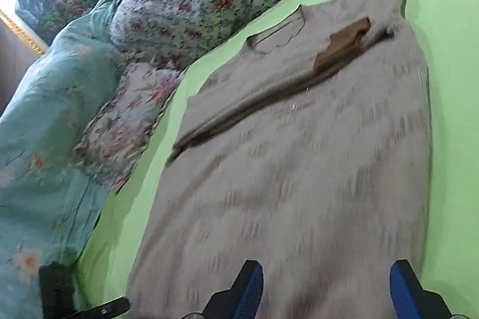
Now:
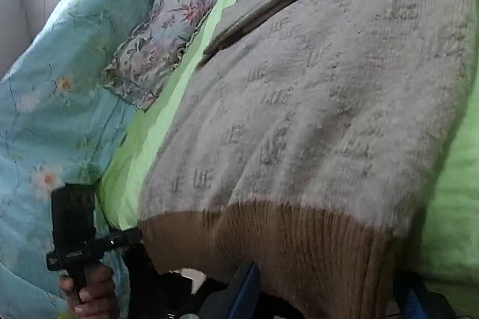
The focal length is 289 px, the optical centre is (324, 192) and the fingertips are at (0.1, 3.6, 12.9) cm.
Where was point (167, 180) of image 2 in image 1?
[157, 290]
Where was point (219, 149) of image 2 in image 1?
[207, 276]
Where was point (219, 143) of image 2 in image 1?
[207, 270]
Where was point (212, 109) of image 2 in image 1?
[193, 229]
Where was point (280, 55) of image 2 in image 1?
[253, 184]
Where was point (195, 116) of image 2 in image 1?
[176, 229]
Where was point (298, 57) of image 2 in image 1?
[270, 189]
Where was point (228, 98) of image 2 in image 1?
[208, 222]
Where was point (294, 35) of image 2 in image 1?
[263, 154]
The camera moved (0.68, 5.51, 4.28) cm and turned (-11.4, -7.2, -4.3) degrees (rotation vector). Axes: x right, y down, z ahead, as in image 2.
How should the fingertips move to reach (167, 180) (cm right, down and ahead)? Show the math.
Same point in image 1: (157, 290)
Lens distortion: too large to triangulate
Depth by eye ≈ 29.3 cm
Right of the camera ≈ -17.8 cm
Down from the camera ≈ -1.4 cm
Offset = (right, down, depth) − fingertips = (-17.8, -1.4, 29.3) − (0.1, 3.6, 12.9) = (-17.9, -5.0, 16.4) cm
Would the fingertips close on that exact spot? no
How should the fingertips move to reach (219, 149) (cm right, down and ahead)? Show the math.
Same point in image 1: (207, 276)
Lens distortion: too large to triangulate
Depth by eye ≈ 22.2 cm
Right of the camera ≈ -8.5 cm
Down from the camera ≈ -3.5 cm
Offset = (right, down, depth) − fingertips = (-8.5, -3.5, 22.2) − (0.1, 3.6, 12.9) = (-8.6, -7.1, 9.3) cm
Would the fingertips close on that exact spot? no
